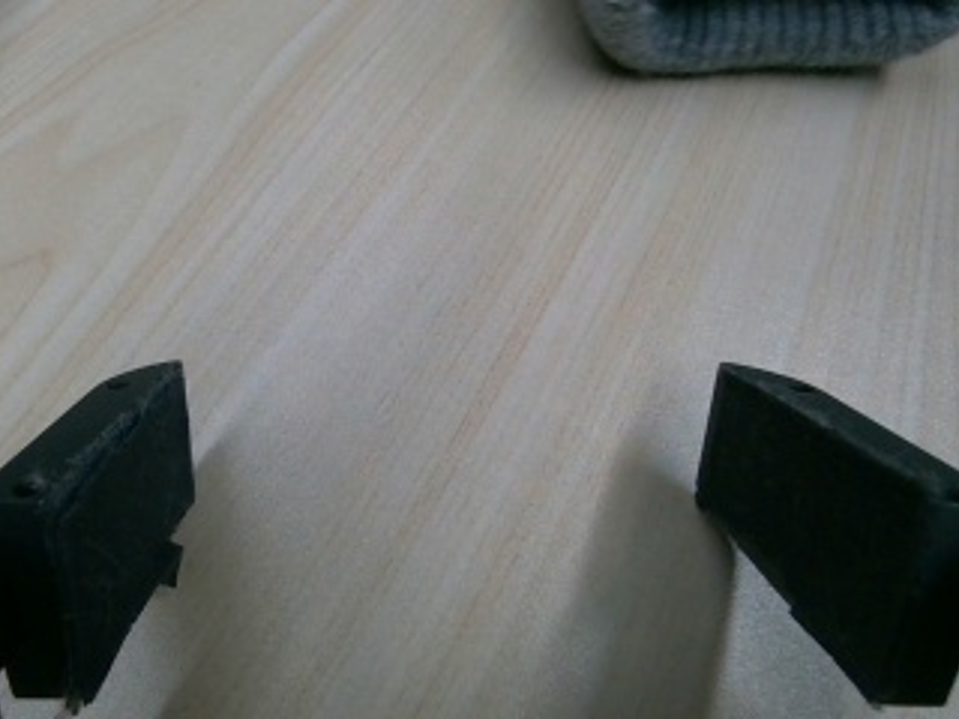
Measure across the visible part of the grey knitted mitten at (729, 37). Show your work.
True size ≈ 7.3 cm
Edges: (594, 37), (948, 37)
Size in the image = 948 - 594 = 354 px
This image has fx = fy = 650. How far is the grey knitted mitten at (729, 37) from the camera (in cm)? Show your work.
Distance = focal length * true size / size in the image = 650 * 7.3 / 354 = 13.4 cm
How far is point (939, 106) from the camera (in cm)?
14.6
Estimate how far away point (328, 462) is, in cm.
10.8
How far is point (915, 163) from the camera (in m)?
0.138
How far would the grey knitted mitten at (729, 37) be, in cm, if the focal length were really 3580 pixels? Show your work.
Distance = focal length * true size / size in the image = 3580 * 7.3 / 354 = 73.8 cm
